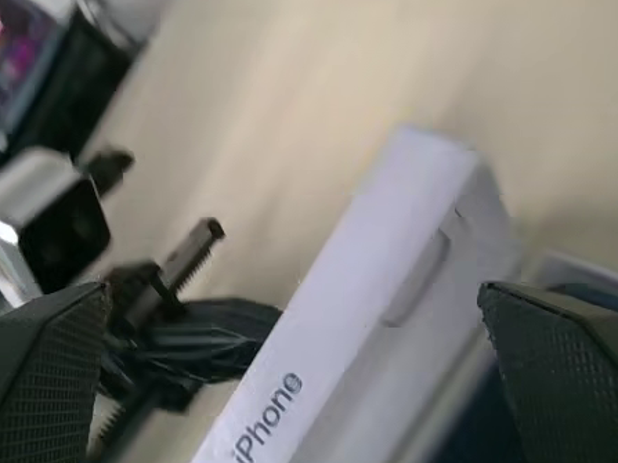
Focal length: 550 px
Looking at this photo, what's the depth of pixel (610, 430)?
7.1 cm

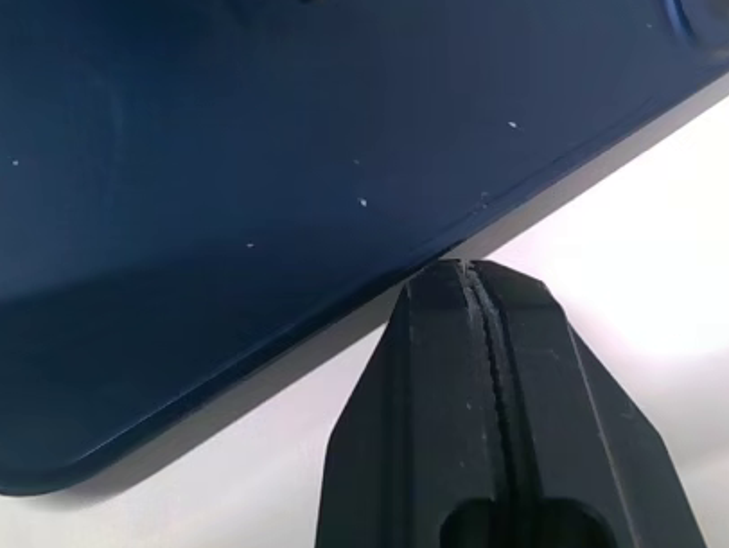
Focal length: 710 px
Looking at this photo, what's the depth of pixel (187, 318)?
8.6 cm

